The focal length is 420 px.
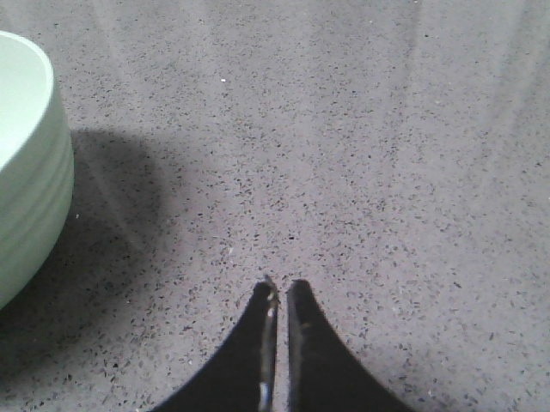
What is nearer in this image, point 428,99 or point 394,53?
point 428,99

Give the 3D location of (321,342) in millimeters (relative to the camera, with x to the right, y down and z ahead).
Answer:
(8, 28, 82)

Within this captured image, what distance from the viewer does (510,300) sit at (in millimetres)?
206

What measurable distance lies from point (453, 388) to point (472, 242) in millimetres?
82

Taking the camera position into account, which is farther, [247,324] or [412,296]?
[412,296]

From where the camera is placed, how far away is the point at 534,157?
0.896 ft

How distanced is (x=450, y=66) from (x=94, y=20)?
37.9 cm

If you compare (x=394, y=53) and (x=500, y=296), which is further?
(x=394, y=53)

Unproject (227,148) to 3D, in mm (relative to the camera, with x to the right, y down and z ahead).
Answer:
(-37, -35, 303)

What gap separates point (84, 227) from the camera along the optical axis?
0.851 ft

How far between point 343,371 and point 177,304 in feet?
0.53

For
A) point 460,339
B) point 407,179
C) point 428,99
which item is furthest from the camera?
point 428,99

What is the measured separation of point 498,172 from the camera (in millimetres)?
266

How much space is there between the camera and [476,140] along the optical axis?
28.9 cm

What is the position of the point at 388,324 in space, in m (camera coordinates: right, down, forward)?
(0.052, 0.061, 0.202)

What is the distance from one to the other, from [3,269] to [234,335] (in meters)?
0.14

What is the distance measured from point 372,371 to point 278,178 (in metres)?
0.13

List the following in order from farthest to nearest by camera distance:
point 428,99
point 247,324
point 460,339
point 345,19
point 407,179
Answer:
1. point 345,19
2. point 428,99
3. point 407,179
4. point 460,339
5. point 247,324

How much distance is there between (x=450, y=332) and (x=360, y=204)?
3.48 inches

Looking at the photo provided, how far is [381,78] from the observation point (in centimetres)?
35.1

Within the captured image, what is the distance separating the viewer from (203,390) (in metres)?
0.07

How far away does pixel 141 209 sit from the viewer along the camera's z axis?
26.6cm

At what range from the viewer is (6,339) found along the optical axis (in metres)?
0.21
